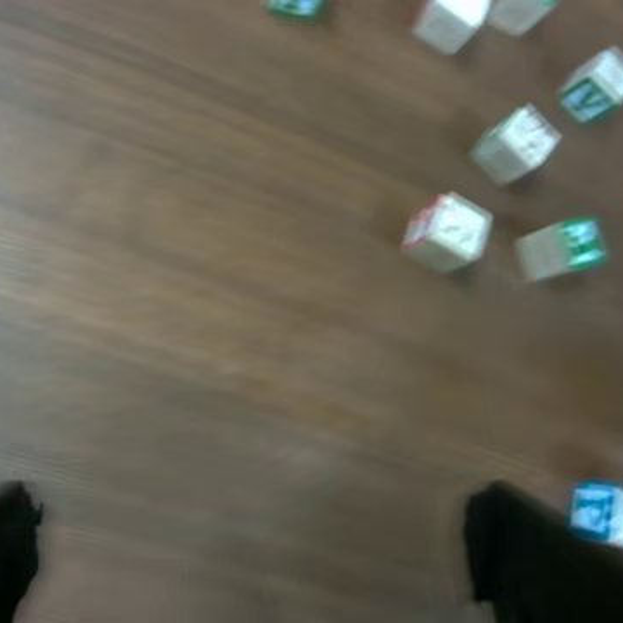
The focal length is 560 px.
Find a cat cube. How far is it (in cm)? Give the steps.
Location: (514, 147)
Endpoints: (497, 125), (536, 167)
Size in pixels = sqrt((536 - 497)^2 + (167 - 125)^2) = 57 px
Physical size: about 3.5 cm
Depth = focal length * physical size / size in pixels = 560 * 3.5 / 57 = 34.4 cm
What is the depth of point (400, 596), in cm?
29.1
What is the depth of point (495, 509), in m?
0.085
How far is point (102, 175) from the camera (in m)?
0.290
